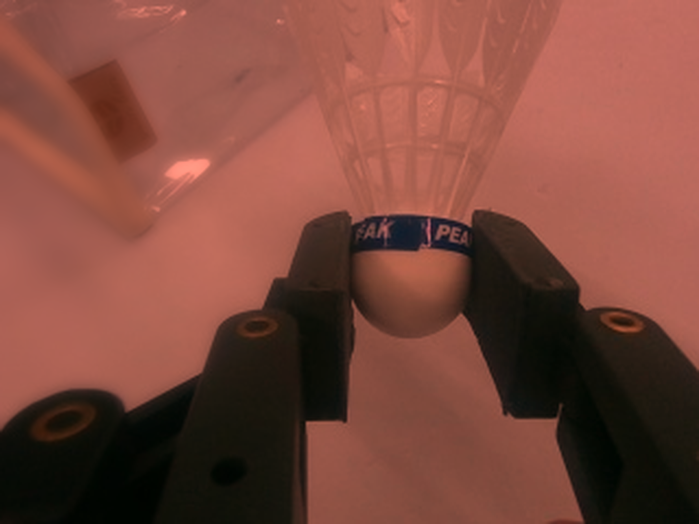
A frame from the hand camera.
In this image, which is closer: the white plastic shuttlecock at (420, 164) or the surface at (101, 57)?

Between the white plastic shuttlecock at (420, 164) and the surface at (101, 57), the one that comes first in depth is the white plastic shuttlecock at (420, 164).

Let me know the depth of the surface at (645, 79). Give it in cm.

Measured from the camera, the surface at (645, 79) is 19.6 cm away.

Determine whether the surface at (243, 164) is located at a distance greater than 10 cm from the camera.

yes

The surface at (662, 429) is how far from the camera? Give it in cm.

In this image, the depth of the surface at (662, 429) is roughly 5.1 cm.

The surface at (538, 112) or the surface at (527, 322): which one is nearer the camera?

Looking at the surface at (538, 112) and the surface at (527, 322), what sits nearer the lens is the surface at (527, 322).

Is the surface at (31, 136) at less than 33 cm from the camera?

yes

